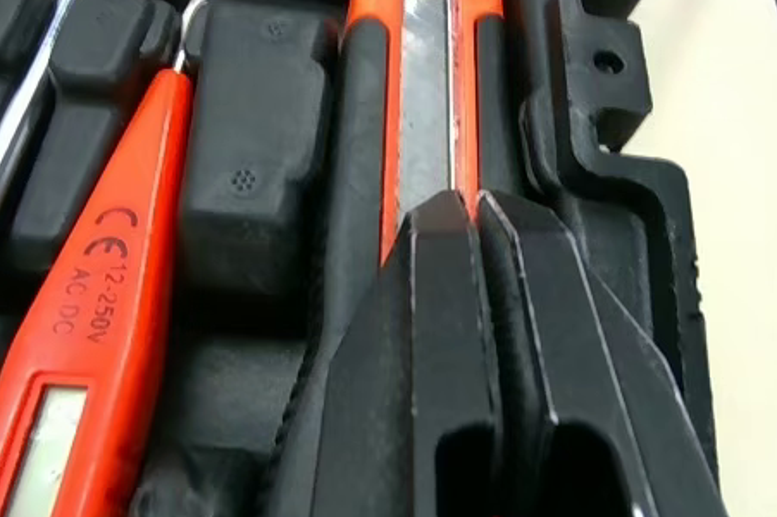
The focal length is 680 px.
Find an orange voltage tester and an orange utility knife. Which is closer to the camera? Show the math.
Orange voltage tester: at (81, 343), depth: about 8.8 cm
Orange utility knife: at (426, 50), depth: about 12.1 cm
Depths: 8.8 < 12.1
Closer to the camera: orange voltage tester
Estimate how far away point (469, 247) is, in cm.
8.3
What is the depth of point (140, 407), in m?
0.089
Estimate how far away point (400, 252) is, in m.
0.087
